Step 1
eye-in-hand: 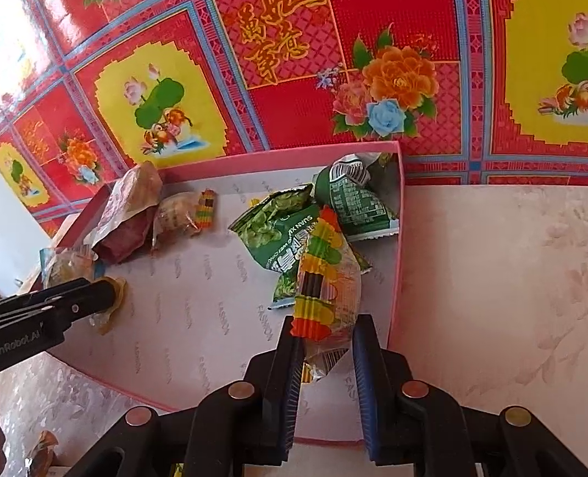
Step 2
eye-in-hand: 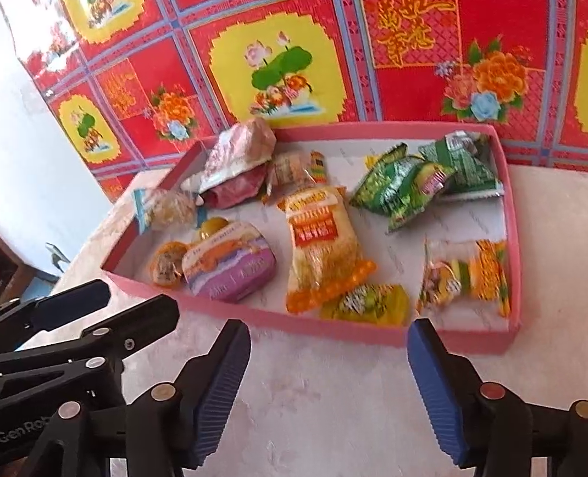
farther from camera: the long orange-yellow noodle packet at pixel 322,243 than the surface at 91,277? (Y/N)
N
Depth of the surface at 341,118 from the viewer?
266 mm
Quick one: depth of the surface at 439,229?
203 mm
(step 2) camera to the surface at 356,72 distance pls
227 mm
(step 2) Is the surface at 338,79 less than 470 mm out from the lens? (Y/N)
Y
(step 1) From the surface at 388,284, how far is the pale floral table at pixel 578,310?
99 mm
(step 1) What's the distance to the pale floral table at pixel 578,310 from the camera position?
114 mm
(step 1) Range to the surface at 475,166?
192 mm
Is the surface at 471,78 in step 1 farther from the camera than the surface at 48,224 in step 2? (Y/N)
N
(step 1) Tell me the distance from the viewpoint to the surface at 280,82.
189 mm
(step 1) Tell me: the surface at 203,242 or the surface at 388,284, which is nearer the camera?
The surface at 388,284
